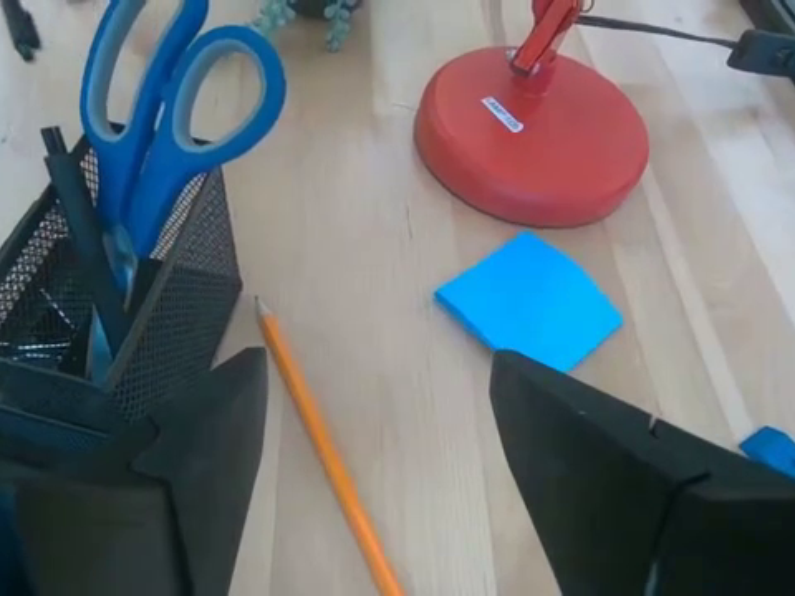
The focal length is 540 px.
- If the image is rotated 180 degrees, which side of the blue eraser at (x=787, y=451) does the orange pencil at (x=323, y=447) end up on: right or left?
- Right
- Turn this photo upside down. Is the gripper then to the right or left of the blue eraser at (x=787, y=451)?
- Right
